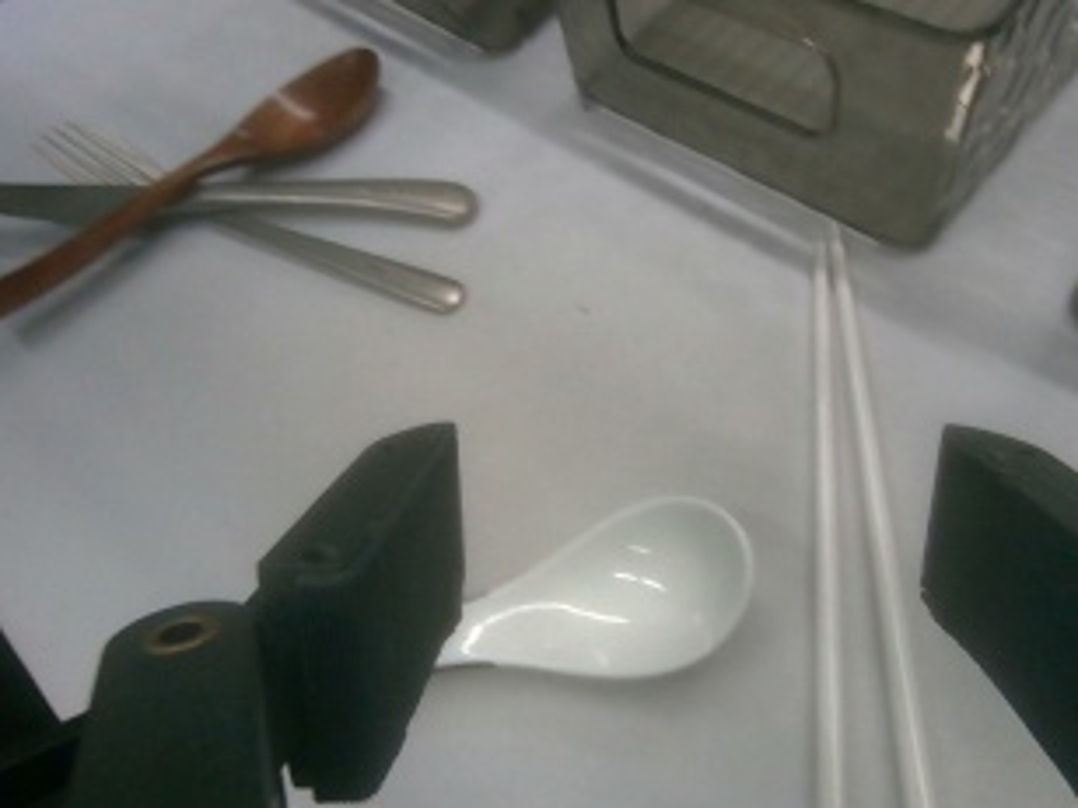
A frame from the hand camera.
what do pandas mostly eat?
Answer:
pandas mostly eat bamboo.
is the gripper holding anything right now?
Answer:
no, it's not holding anything
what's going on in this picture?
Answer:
an open dark gripper is over a pale surface with a white spoon, two white chopsticks, a wooden spoon, a metal knife and fork, and some see-through grey containers.
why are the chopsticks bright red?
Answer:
they're not red, they're white
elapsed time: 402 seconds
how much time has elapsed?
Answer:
402 seconds
Does the white ceramic spoon at (621, 592) measure wider than 79 mm across? True or false?
Answer:
false
